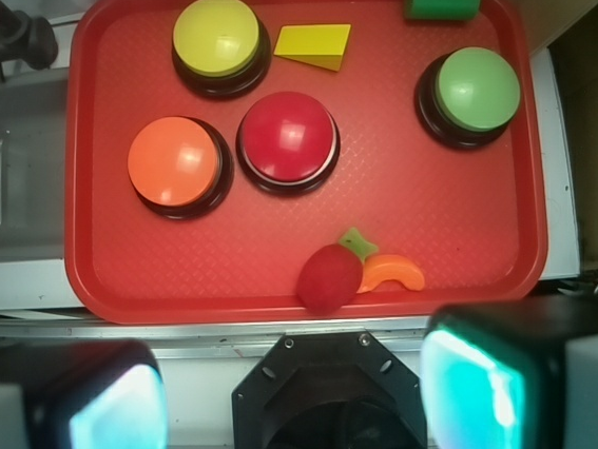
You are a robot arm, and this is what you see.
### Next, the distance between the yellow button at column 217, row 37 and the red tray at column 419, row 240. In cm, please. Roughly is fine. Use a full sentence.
From the yellow button at column 217, row 37 to the red tray at column 419, row 240 it is 24 cm.

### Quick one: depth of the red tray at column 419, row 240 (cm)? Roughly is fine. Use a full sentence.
In camera coordinates, the red tray at column 419, row 240 has a depth of 30 cm.

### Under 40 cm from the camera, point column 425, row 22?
Yes

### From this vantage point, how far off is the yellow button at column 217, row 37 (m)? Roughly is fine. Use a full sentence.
The yellow button at column 217, row 37 sits 0.28 m from the camera.

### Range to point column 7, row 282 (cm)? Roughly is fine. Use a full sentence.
Point column 7, row 282 has a depth from the camera of 29 cm.

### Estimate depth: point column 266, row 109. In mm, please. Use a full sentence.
The estimated depth of point column 266, row 109 from the camera is 269 mm.

